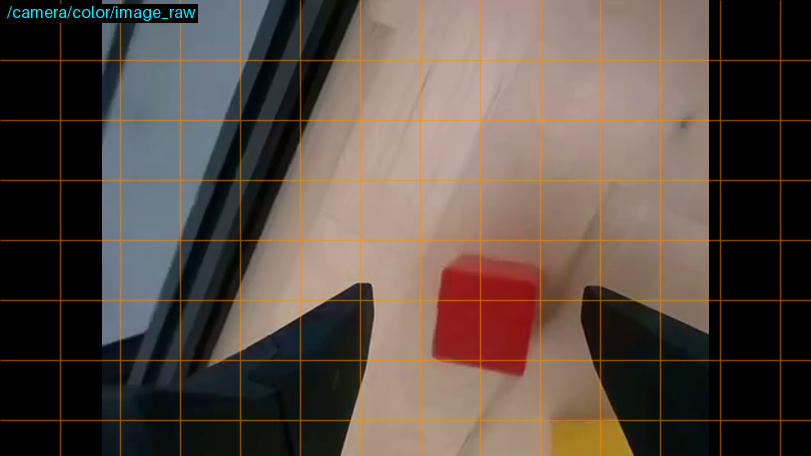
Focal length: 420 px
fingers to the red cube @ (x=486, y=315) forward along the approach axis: 1 cm
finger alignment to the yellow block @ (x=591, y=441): 4 cm to the right, 6 cm down
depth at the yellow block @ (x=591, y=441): 14 cm
